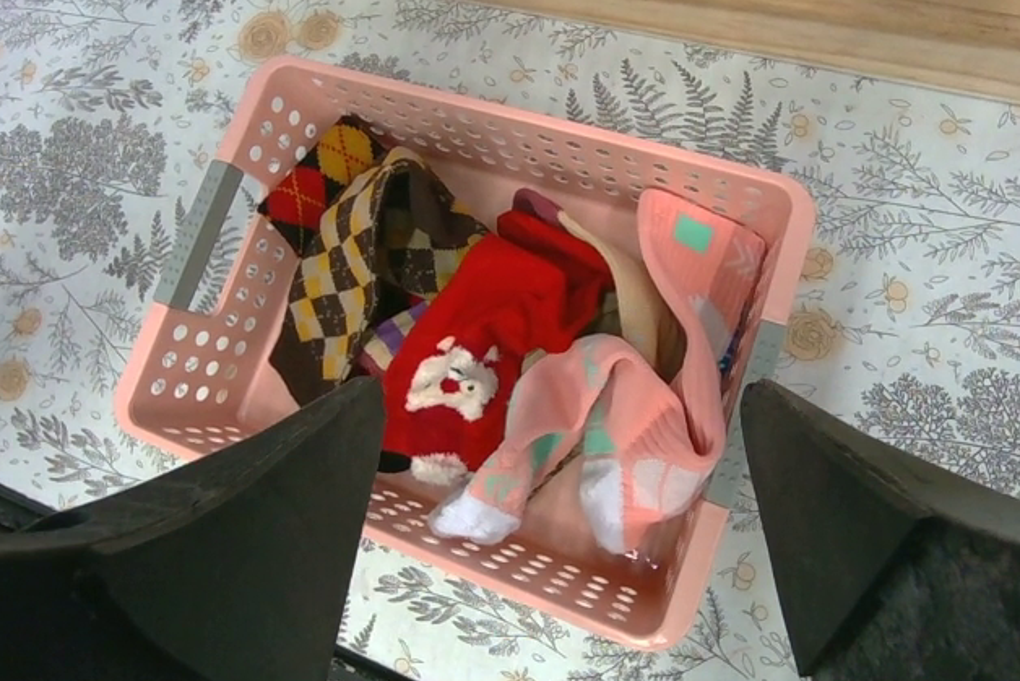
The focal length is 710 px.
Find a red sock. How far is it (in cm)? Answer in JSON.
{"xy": [517, 303], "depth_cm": 34.8}
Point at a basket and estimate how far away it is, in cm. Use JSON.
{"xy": [202, 399], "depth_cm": 39.0}
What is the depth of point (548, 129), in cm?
33.5
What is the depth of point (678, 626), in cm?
27.9
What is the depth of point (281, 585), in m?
0.10
